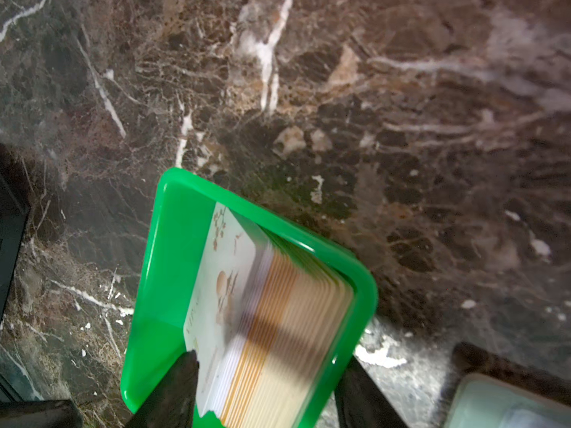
Forward gap along the approach axis between gripper tips and the cards @ (256, 298)? Report lengths in centimeters.
=> 1.7 centimetres.
Verify: TCP axis passes within 3 centimetres of the cards @ (256, 298).
=> Yes.
